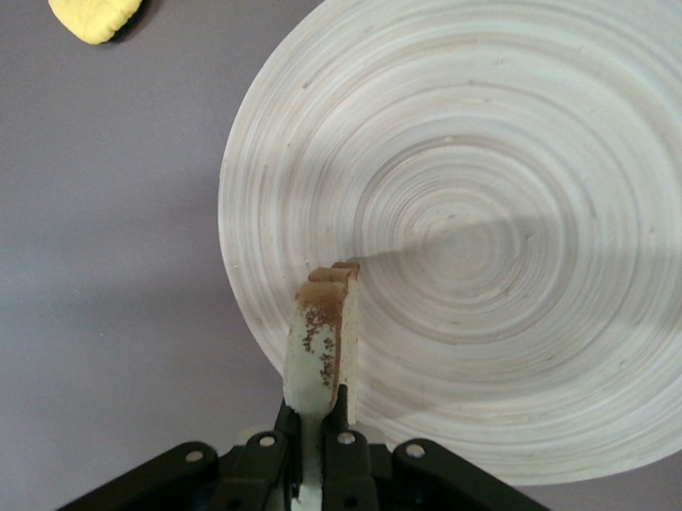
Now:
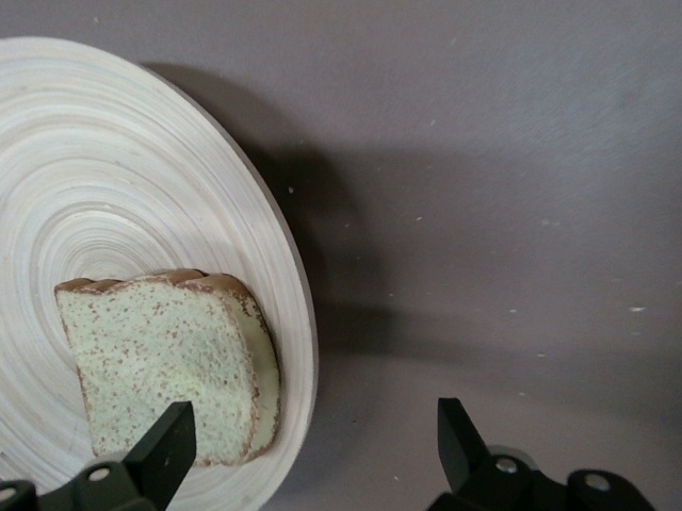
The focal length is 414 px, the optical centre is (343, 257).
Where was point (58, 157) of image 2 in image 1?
[392, 100]
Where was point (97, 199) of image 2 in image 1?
[435, 135]
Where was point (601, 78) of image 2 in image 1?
out of view
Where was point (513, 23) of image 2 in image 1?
out of view
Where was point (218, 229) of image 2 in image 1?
[622, 114]
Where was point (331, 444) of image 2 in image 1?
out of view
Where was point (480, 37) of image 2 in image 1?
out of view
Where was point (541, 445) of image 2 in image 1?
out of view
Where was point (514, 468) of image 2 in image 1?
on the gripper
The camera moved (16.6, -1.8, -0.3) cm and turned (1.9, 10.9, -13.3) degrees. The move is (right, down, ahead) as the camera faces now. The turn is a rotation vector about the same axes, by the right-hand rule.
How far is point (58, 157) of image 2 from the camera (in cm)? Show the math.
In image 1: (392, 100)
Lens distortion: small
Corrected for the turn = (392, 100) rotated by (-1.9, -10.9, 13.3) degrees = (346, 123)
Disparity in x = 346 - 58 = 288 px
Pixels from centre = 346 - 343 = 3 px
Depth = (focal length * move right - pixels from centre * move ahead) / disparity = (414 * 16.6 - 3 * (-0.3)) / 288 = (6872.4 - (-0.9)) / 288 = 6873.3 / 288 = 23.9 cm
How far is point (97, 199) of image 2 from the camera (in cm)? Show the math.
In image 1: (435, 135)
Lens distortion: small
Corrected for the turn = (435, 135) rotated by (-1.9, -10.9, 13.3) degrees = (378, 168)
Disparity in x = 378 - 97 = 281 px
Pixels from centre = 378 - 343 = 35 px
Depth = (focal length * move right - pixels from centre * move ahead) / disparity = (414 * 16.6 - 35 * (-0.3)) / 281 = (6872.4 - (-10.5)) / 281 = 6882.9 / 281 = 24.5 cm
